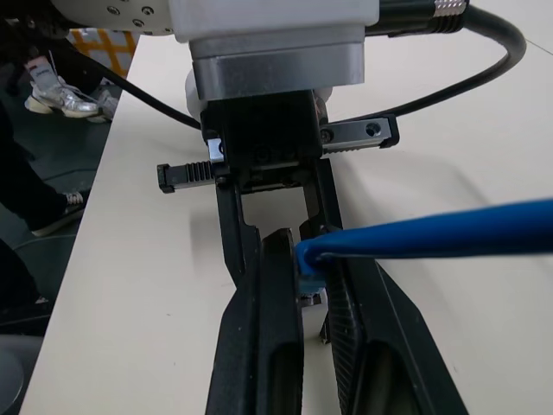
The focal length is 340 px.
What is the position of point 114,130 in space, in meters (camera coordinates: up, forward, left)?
(0.060, 0.264, 0.123)

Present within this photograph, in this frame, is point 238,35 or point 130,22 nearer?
point 238,35

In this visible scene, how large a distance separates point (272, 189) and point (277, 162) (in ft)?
0.087

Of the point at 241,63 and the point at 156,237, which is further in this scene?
the point at 156,237

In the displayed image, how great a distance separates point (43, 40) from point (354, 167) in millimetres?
180

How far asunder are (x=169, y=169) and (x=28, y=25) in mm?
89

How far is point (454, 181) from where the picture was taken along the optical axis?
20.8cm

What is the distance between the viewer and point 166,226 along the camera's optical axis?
19.7cm

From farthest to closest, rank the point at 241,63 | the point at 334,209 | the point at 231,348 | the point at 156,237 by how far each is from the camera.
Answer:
the point at 156,237 → the point at 334,209 → the point at 241,63 → the point at 231,348

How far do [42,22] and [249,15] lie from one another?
0.422ft

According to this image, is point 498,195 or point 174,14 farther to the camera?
point 498,195

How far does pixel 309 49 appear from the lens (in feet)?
0.273

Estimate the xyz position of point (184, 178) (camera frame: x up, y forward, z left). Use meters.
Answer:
(0.014, 0.156, 0.040)

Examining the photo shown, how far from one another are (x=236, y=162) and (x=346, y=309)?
2.99 inches

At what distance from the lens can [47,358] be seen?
0.151 metres

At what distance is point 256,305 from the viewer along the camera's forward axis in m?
0.067

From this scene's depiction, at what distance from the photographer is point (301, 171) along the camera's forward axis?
0.456 feet

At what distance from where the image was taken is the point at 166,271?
17.7cm

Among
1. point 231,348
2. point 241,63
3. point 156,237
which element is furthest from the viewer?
point 156,237

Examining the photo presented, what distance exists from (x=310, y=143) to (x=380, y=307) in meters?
0.077

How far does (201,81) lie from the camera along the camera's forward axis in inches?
3.42

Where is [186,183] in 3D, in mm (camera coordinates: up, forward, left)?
(11, 156, 40)

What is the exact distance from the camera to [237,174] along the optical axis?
0.428ft
